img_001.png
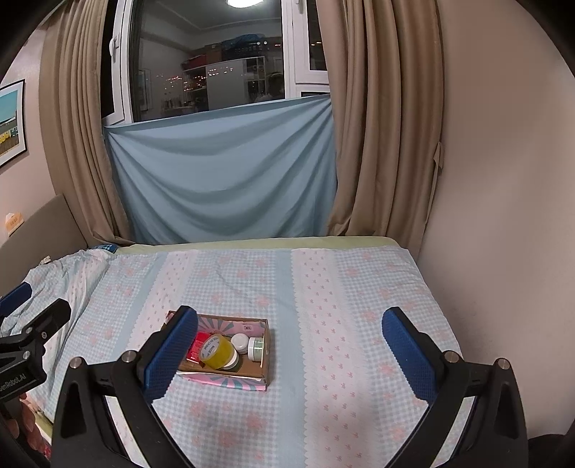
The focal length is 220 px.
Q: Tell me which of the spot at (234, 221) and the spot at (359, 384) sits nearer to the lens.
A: The closer one is the spot at (359, 384).
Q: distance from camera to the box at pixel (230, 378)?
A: Depth: 17.6 inches.
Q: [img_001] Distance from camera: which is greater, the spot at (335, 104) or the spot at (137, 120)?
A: It's the spot at (137, 120).
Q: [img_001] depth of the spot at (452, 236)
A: The camera is 29.2 inches from the spot at (452, 236).
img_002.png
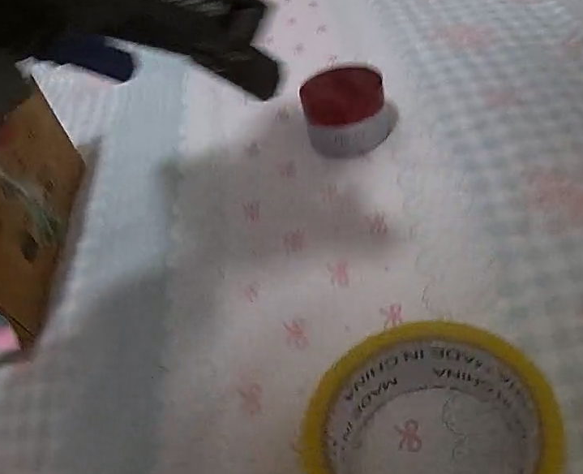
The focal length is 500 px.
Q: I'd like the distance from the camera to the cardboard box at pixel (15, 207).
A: About 11.8 inches.
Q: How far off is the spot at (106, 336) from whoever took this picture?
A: 10.5 inches, roughly.
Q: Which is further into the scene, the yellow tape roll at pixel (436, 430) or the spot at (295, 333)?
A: the spot at (295, 333)
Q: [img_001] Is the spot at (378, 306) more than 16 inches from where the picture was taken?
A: Yes.
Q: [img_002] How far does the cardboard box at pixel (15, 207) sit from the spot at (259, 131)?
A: roughly 6.9 inches
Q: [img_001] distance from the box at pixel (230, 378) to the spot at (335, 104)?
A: Looks like 37.4 inches.
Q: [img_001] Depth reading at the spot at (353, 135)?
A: Around 28.8 inches.
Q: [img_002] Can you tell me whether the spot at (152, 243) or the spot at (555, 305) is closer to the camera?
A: The nearer one is the spot at (555, 305).
